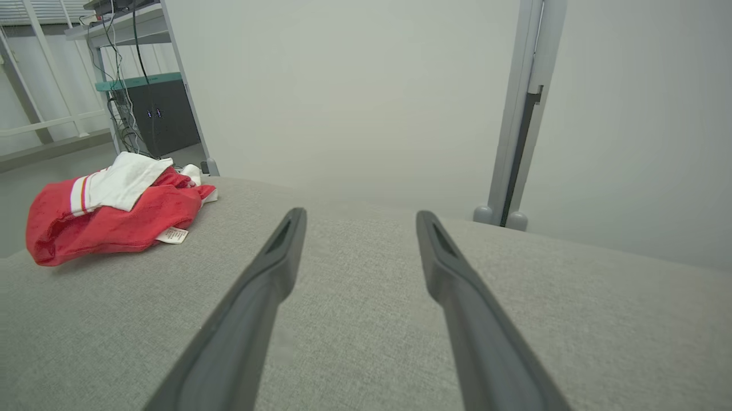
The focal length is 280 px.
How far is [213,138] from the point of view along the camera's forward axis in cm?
100.4

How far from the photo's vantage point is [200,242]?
33.7 centimetres

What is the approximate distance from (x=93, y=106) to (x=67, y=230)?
299.5 cm

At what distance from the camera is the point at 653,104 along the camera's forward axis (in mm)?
421

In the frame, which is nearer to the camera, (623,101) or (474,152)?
(623,101)

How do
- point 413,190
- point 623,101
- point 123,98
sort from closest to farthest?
1. point 623,101
2. point 413,190
3. point 123,98

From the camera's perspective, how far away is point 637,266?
0.277 m

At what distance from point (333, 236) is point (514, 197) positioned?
0.449 metres

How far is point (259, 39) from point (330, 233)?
64.3 centimetres

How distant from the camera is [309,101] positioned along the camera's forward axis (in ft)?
2.411

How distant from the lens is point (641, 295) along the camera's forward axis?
237 mm

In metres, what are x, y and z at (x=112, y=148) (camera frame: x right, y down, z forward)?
(-2.046, -0.432, 2.194)

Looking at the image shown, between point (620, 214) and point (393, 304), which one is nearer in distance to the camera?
point (393, 304)

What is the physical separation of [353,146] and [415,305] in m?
0.554

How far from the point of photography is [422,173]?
0.671 m

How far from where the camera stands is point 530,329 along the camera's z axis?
0.209 m

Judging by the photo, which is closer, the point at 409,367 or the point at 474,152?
the point at 409,367

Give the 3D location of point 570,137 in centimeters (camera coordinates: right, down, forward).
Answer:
(37.7, -11.8, 49.7)

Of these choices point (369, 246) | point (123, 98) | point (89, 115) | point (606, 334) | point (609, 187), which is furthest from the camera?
point (89, 115)

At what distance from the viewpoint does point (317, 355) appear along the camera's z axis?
0.199 meters

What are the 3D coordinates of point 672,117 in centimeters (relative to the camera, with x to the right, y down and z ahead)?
(49.2, -13.5, 41.5)

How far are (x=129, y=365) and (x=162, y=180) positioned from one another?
0.895 feet

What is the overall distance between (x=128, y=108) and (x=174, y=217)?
188.4 centimetres
